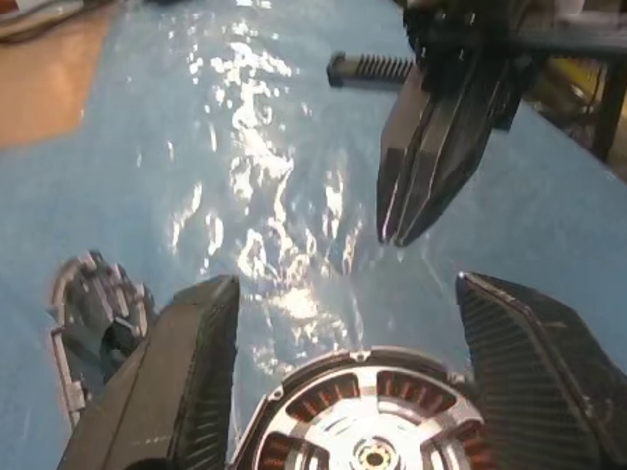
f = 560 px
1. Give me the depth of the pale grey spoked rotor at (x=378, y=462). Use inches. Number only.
6.9
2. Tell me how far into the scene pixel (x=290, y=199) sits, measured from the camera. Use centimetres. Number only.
35.1
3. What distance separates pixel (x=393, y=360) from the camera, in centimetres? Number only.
20.5
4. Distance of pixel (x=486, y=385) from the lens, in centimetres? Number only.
9.6
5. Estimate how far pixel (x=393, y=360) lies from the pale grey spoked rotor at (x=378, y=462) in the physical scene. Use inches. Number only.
1.6
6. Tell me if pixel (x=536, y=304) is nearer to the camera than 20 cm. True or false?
true
